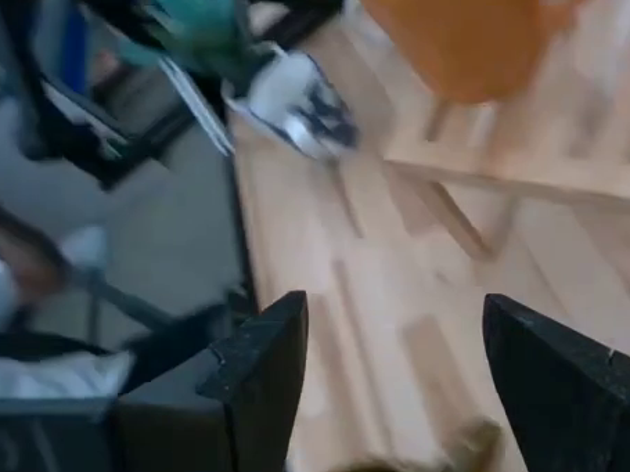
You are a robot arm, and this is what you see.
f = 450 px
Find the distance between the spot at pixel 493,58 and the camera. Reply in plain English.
The depth is 21.4 cm.
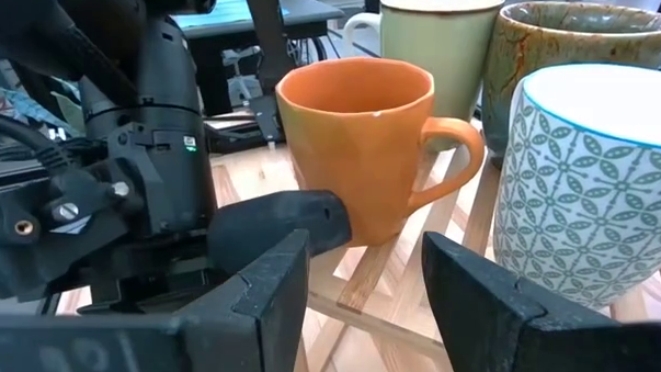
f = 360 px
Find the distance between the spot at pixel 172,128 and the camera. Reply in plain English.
The depth is 17.2 cm.
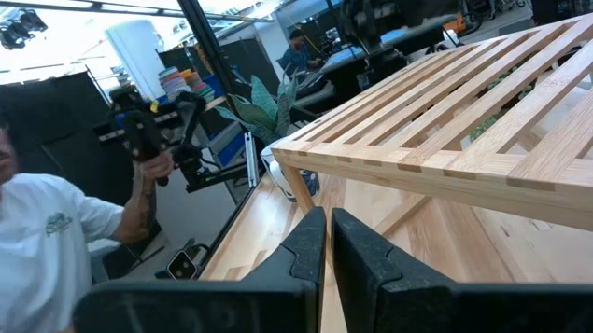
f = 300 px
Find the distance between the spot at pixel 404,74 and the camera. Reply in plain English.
The depth is 34.8 cm.
